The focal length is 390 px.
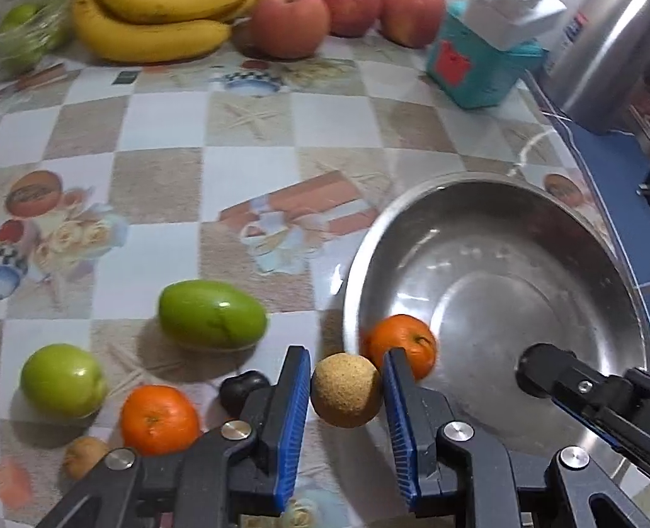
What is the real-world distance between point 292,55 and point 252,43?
5.1cm

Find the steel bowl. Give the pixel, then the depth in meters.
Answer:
(556, 216), 0.250 meters

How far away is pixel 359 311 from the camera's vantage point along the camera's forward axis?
7.33 inches

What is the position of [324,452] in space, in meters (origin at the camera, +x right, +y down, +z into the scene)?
(-0.001, 0.096, 0.182)

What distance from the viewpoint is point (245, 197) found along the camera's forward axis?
241mm

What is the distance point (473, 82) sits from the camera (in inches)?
11.78

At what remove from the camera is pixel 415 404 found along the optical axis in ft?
0.28

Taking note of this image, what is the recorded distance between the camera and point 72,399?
14.4 centimetres

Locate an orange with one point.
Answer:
(402, 345)

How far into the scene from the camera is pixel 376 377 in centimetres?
11.6

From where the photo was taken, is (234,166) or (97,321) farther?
(234,166)

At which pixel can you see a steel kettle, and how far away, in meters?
(625, 27), 0.265 meters

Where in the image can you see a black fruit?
[241,390]

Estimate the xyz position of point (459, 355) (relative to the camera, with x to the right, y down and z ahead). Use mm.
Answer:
(80, 56, 218)

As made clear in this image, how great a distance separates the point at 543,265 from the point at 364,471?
196 mm

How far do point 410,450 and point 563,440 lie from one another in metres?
0.20

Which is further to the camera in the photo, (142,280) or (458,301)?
(458,301)

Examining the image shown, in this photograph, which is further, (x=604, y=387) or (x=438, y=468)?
(x=604, y=387)

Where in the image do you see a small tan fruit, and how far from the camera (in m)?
(85, 456), 0.139 m

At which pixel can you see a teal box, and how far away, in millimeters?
(480, 65), 281 millimeters

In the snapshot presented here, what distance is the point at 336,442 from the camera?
0.18 metres

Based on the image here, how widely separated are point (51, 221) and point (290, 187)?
165 millimetres

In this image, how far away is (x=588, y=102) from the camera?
35.1cm
